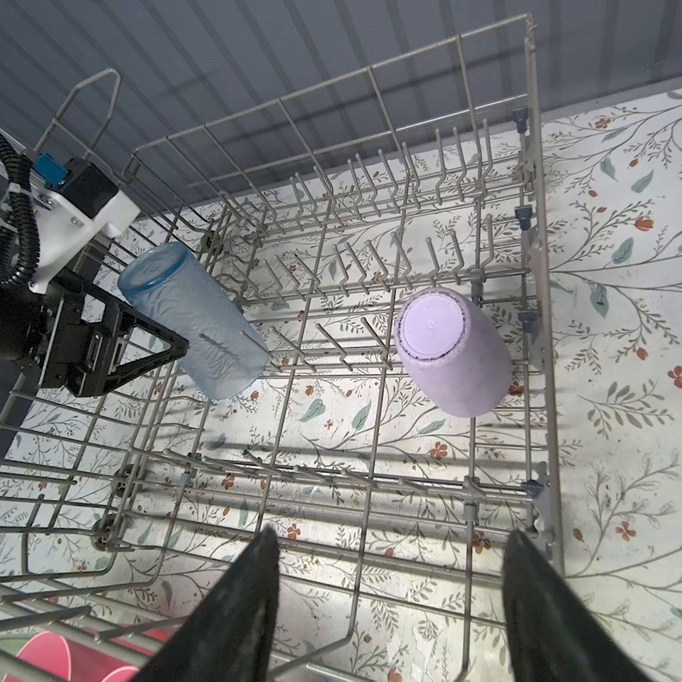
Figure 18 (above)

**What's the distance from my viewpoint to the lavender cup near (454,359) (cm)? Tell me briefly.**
It's 23.3 centimeters away.

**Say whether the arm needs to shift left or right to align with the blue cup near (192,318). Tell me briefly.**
For the blue cup near (192,318), it's left.

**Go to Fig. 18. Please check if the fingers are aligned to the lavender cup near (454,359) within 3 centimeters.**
nope

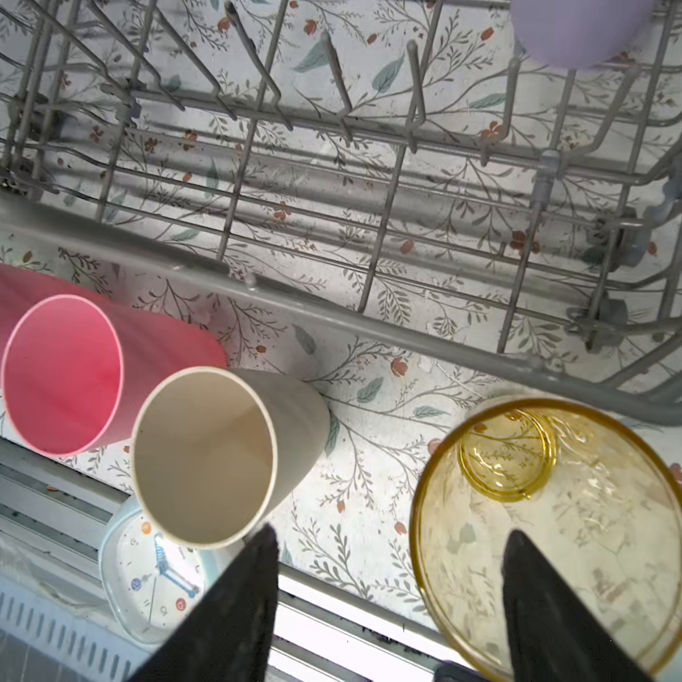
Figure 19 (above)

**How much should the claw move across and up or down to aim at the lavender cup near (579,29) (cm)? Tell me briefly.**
That's 9.7 centimeters to the right and 12.8 centimeters up.

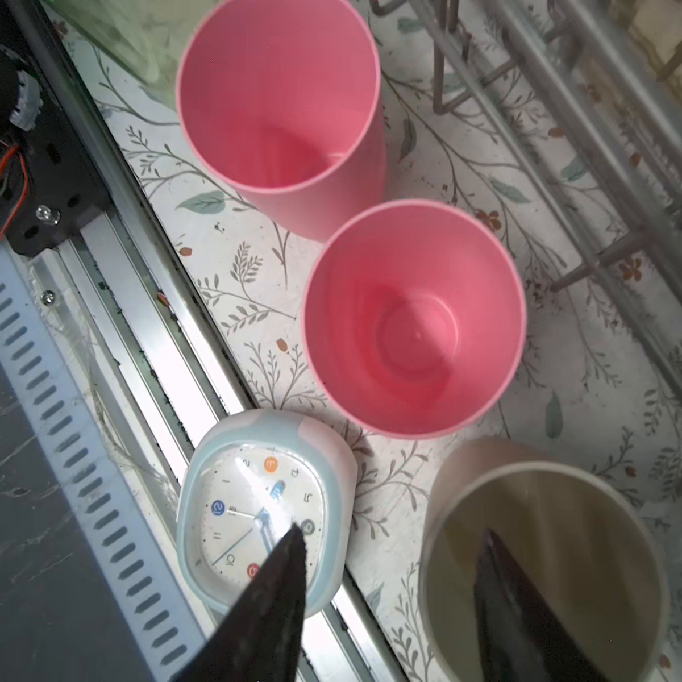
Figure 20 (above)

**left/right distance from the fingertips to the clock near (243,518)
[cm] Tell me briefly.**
From here, 7.9 centimeters to the left.

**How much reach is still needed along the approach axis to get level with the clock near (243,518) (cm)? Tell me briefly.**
8.4 centimeters more.

